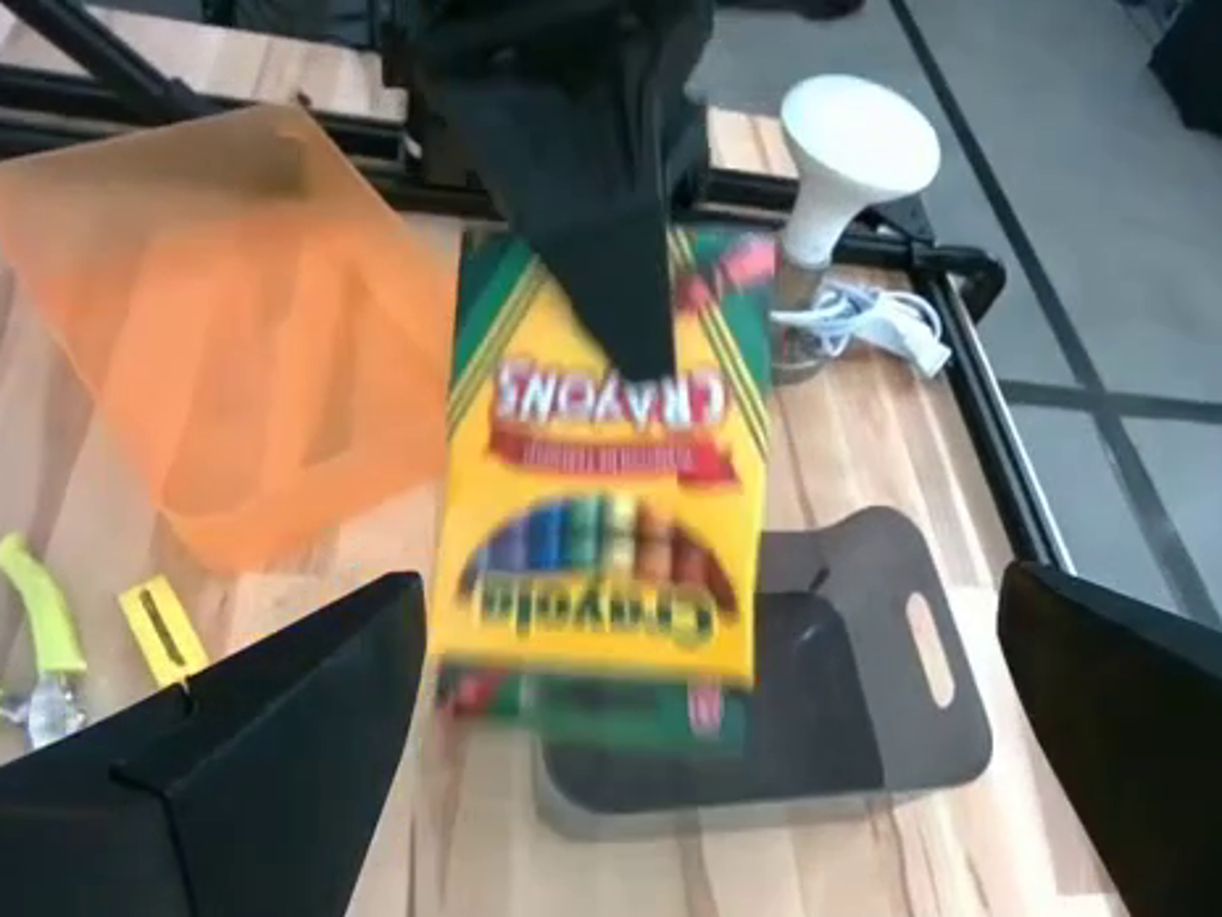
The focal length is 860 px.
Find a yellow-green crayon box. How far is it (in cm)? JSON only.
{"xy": [607, 483], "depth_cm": 18.4}
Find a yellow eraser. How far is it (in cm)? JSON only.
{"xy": [156, 615], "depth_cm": 38.6}
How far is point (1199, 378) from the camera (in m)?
2.157
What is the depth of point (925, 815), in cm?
43.0
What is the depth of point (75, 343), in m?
0.466
